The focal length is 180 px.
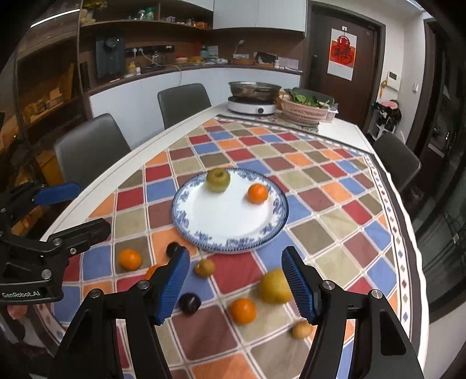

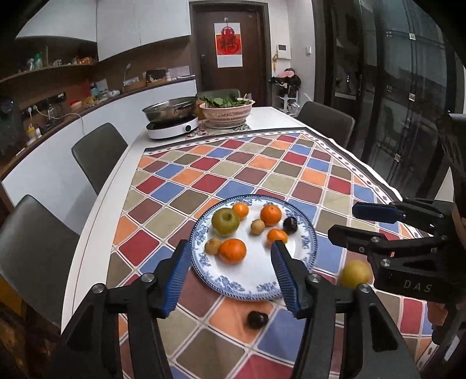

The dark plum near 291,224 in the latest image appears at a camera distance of 0.291 m.
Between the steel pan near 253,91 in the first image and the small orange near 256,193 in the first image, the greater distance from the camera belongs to the steel pan.
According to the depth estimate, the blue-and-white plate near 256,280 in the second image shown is 0.238 m from the camera.
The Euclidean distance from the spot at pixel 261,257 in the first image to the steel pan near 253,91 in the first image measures 0.704 m.
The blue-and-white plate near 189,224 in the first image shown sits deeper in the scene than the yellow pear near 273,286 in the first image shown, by 0.104 m.
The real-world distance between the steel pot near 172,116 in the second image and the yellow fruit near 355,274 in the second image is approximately 0.767 m.
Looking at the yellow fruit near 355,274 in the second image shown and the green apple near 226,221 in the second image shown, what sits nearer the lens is the yellow fruit.
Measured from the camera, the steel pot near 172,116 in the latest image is 0.658 m away.
